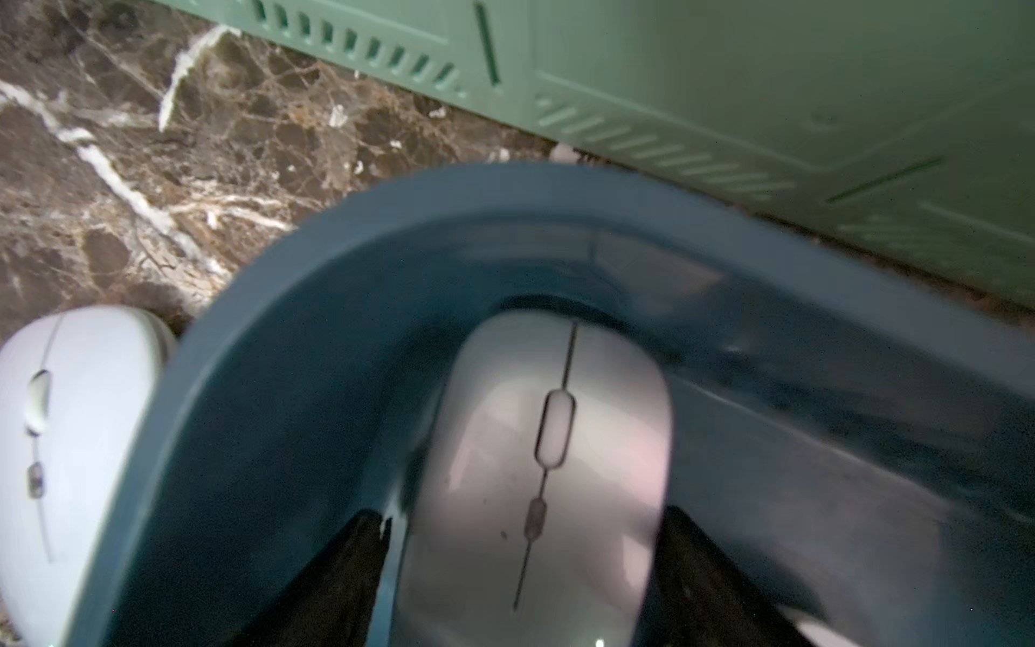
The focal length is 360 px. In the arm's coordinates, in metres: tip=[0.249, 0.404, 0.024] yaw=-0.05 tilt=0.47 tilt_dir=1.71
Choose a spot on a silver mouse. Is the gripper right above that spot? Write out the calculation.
Silver mouse: at (538, 448)
Going straight down, the gripper lands at: (515, 531)
Offset right in the image ≈ 0.007 m
Offset up in the image ≈ 0.025 m
Image right, in the arm's axes = (cos(yaw), sin(yaw)) = (cos(-0.05), sin(-0.05)) = (0.999, -0.050)
Image up, in the arm's axes = (-sin(yaw), cos(yaw)) = (0.050, 0.999)
Move = offset right × image right + offset up × image up = 0.007 × (0.999, -0.050) + 0.025 × (0.050, 0.999) = (0.008, 0.025) m
Target = tip + move = (0.249, 0.404) + (0.008, 0.025) = (0.257, 0.429) m
Length of the move = √(0.008² + 0.025²) = 0.026 m
Lined up (within 0.02 m)? 0.026 ≥ 0.02, so no
